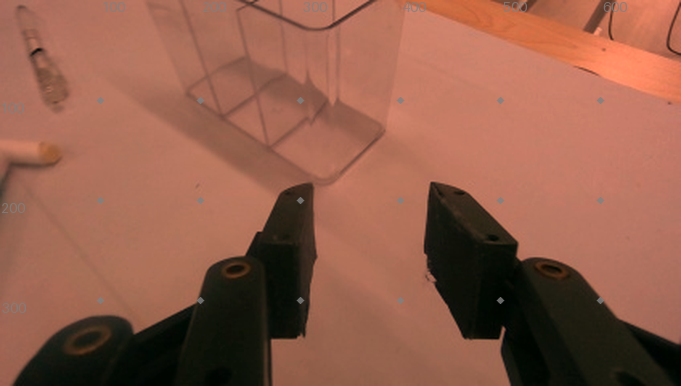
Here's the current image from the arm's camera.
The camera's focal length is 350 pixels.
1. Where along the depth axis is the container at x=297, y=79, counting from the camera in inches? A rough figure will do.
about 5 in
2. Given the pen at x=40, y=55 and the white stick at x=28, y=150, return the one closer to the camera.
the white stick
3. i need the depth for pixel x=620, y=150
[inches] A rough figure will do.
about 8 in
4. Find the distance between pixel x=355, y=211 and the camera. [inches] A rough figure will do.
about 7 in
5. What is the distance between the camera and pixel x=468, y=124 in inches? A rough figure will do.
about 8 in
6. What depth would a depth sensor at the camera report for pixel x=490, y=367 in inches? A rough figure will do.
about 5 in
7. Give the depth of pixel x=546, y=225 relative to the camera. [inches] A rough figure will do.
about 7 in
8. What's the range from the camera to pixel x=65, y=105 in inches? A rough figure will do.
about 9 in
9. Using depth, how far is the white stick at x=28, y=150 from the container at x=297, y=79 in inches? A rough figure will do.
about 6 in
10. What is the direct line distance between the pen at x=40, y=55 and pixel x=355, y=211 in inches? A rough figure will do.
about 11 in
